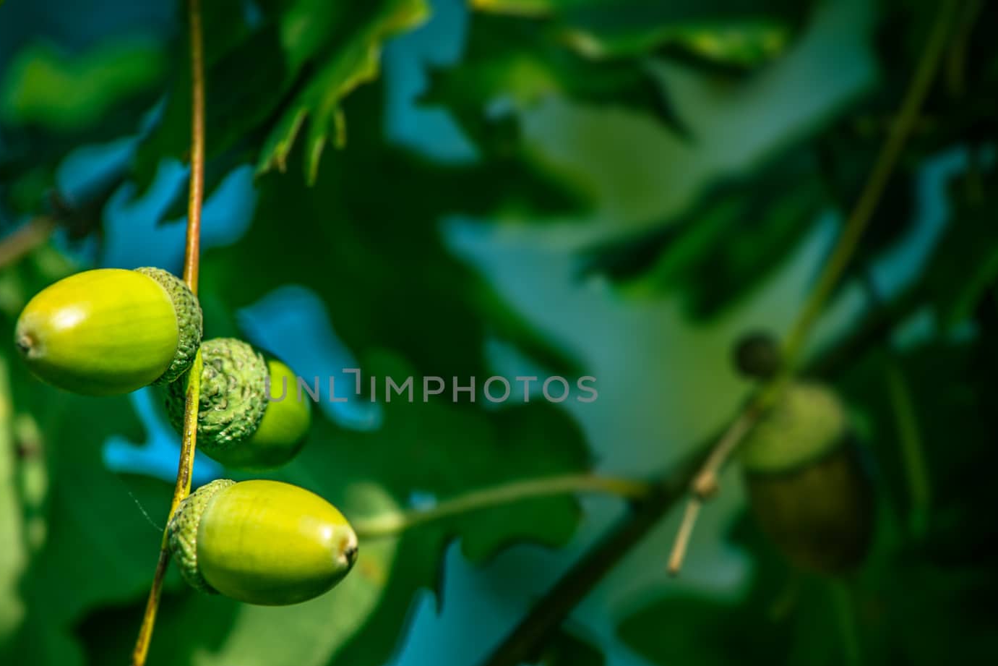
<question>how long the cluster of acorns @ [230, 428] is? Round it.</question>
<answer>5 centimeters</answer>
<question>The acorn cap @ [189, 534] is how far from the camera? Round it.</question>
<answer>22 centimeters</answer>
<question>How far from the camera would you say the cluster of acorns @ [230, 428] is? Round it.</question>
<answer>23 centimeters</answer>
